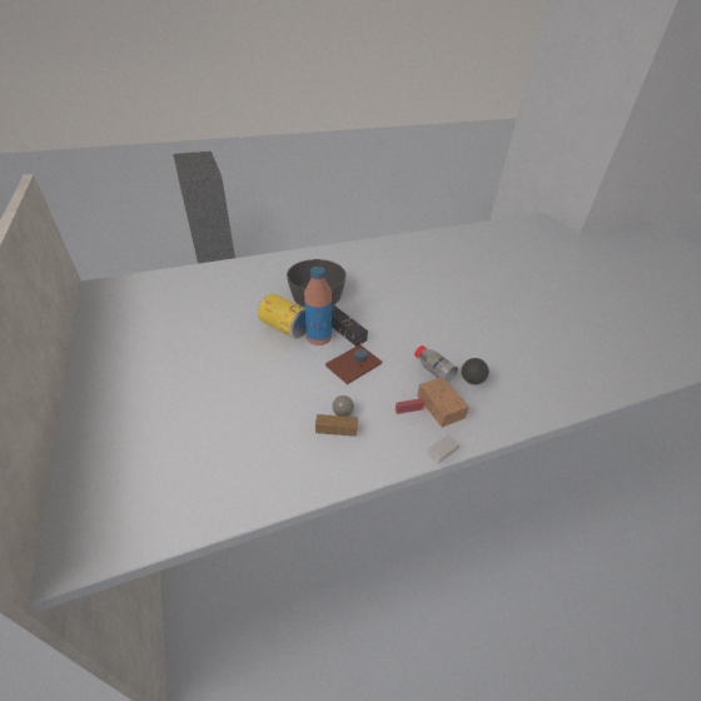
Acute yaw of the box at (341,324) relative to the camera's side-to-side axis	51°
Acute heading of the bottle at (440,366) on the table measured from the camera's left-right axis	52°
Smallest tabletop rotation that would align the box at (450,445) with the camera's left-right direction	37°
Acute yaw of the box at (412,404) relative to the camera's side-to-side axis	14°
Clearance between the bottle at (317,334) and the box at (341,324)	0.018 m
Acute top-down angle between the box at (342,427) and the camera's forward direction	88°
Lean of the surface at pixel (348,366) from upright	89°
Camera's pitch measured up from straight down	48°
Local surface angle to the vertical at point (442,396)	90°
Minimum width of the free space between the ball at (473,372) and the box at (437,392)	0.049 m
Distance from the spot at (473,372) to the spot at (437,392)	0.095 m
